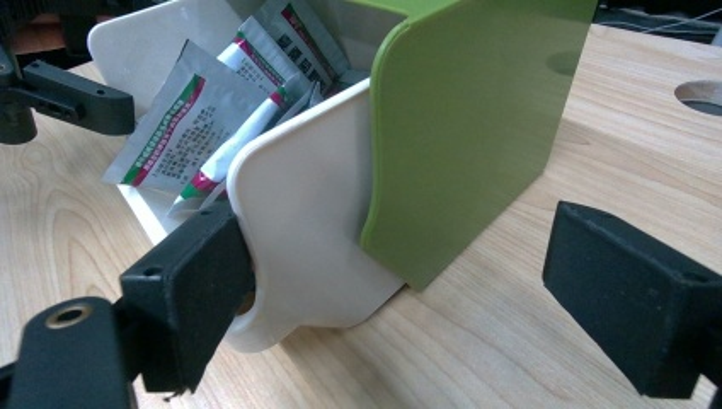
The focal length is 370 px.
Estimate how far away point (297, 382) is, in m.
0.158
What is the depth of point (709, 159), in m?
0.220
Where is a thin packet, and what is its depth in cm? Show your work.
Position in the image: (206, 101)
Edges: (151, 188), (227, 67)
Apparent size = sqrt((227 - 151)^2 + (188 - 67)^2) = 143 px
Physical size ≈ 6.5 cm
Distance from the camera = focal length * physical size / apparent size = 370 * 6.5 / 143 = 16.8 cm
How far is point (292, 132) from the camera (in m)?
0.081
